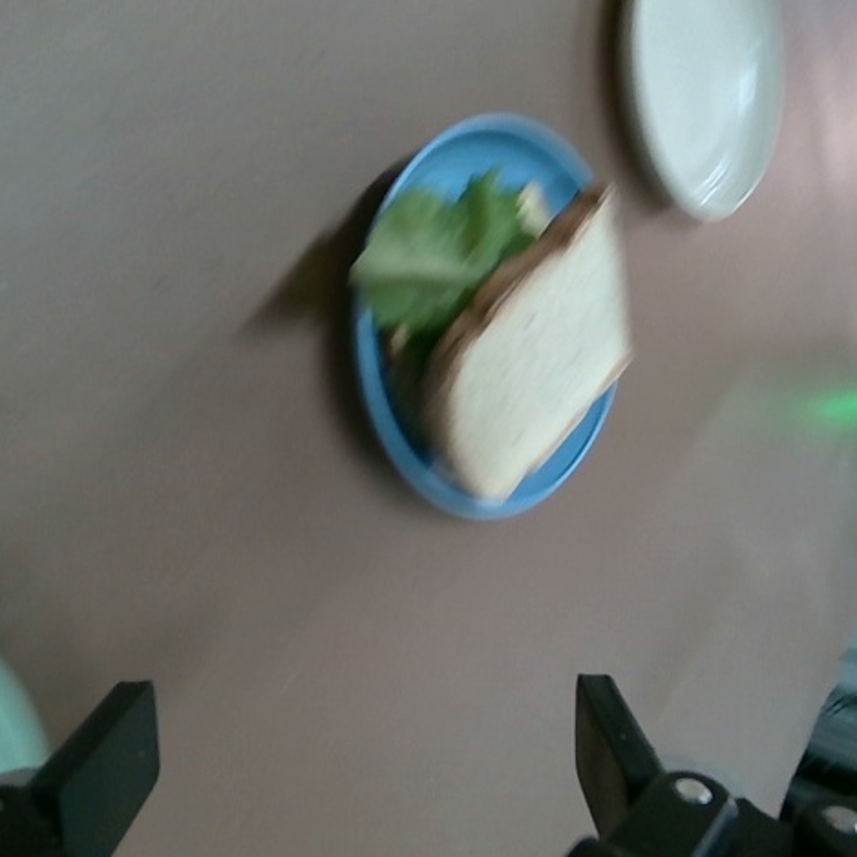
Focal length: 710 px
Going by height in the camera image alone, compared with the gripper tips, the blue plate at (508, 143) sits higher.
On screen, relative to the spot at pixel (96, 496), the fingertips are lower.
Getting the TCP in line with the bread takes 6.8 cm to the right and 8.5 cm up.
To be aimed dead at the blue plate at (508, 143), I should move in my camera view up.
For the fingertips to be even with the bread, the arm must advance 17.7 cm.
